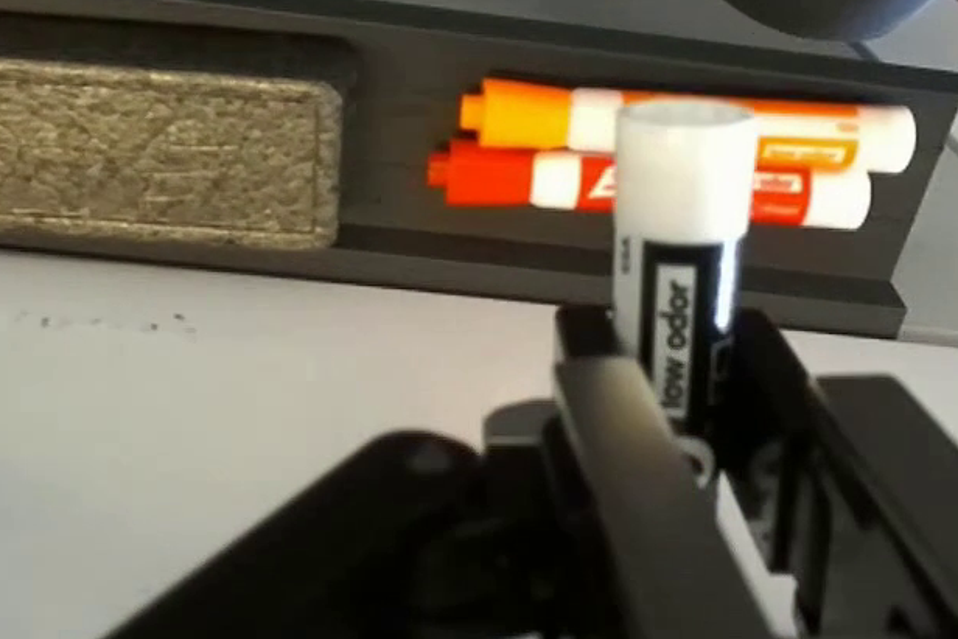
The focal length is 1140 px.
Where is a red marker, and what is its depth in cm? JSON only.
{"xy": [487, 178], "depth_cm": 30.8}
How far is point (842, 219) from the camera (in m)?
0.32
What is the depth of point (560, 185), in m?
0.31
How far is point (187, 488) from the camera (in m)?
0.24
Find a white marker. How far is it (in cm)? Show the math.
Location: (686, 139)
Edge pixels: (615, 265), (737, 268)
Size in the image = √((737 − 615)² + (268 − 265)²) = 122 px
Physical size ≈ 1.6 cm
Depth = focal length × physical size / size in the image = 1140 × 1.6 / 122 = 15.0 cm
